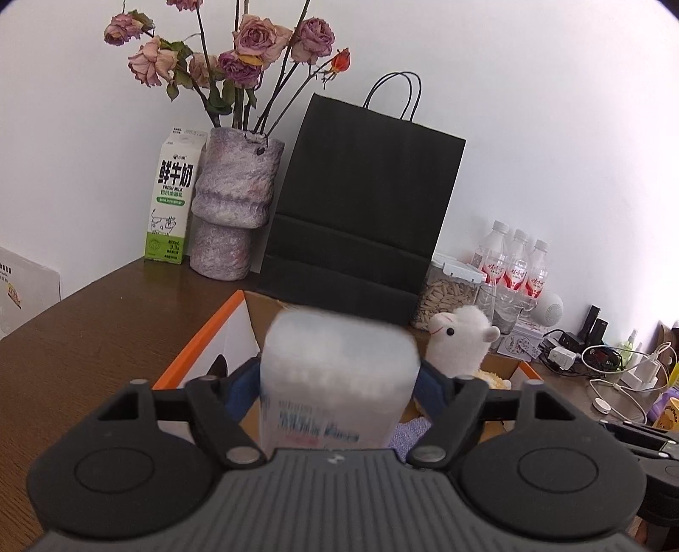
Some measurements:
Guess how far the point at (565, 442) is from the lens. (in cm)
5.2
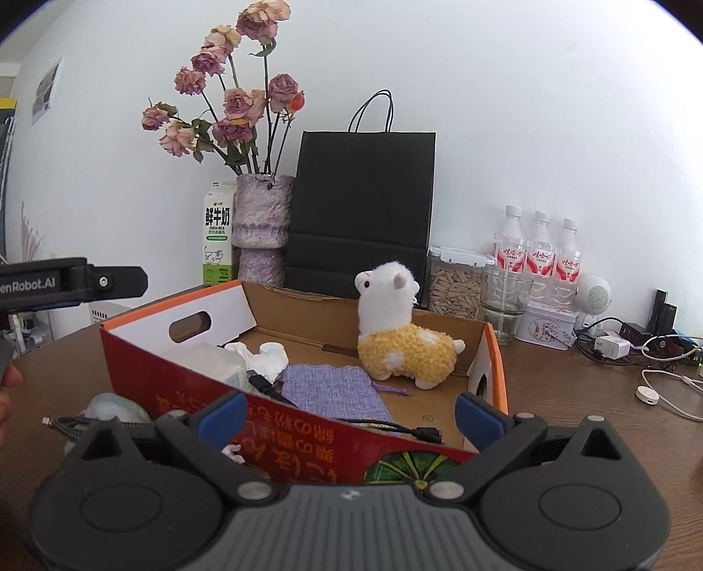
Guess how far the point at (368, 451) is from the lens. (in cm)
15.8
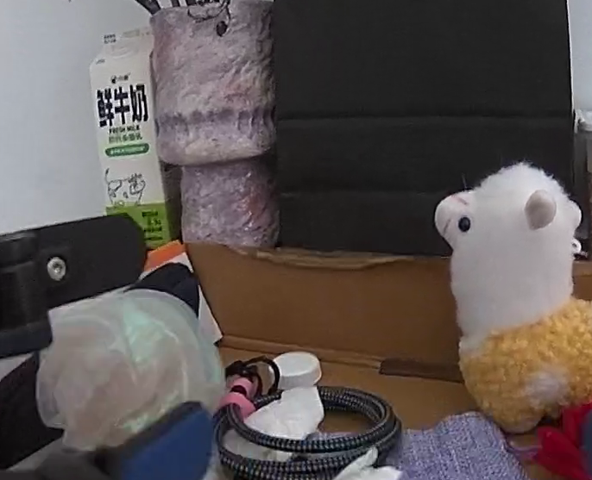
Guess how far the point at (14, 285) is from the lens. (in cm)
10.2
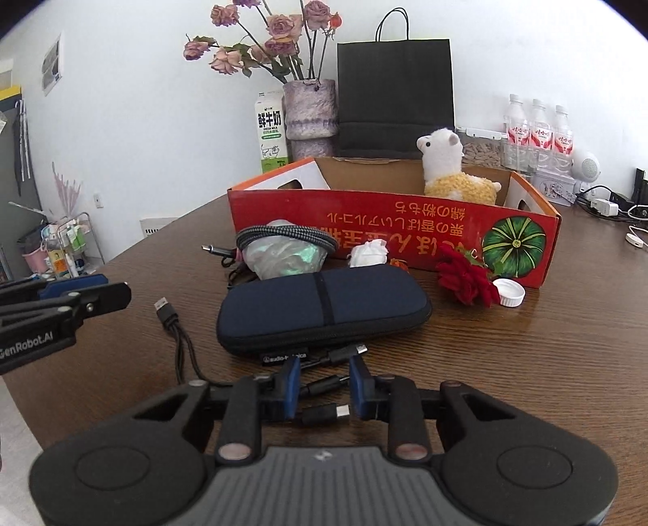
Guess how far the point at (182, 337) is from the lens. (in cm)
21.5
